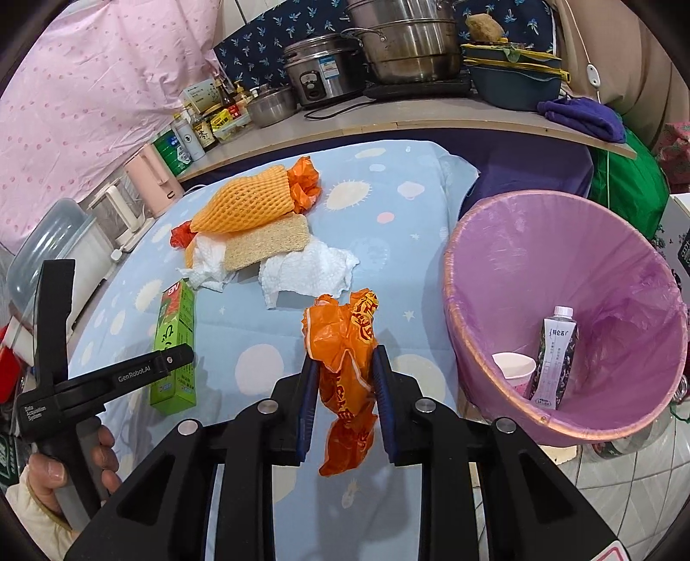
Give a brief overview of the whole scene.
A handheld black gripper is positioned around an orange wrapper over a table, with a lined bin to the right. A green carton, white tissues and an orange netted item are also on the table. Behind it, a counter holds pots, a cooker and various bottles.

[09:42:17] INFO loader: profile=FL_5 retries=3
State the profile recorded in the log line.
The profile recorded is FL_5.

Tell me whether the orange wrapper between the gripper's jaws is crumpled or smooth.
The orange wrapper is crumpled.

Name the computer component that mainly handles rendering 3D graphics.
The graphics processing unit (GPU)

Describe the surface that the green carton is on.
It is on a table covered with a light blue cloth patterned with pale spots.

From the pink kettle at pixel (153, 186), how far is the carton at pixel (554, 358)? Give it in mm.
1069

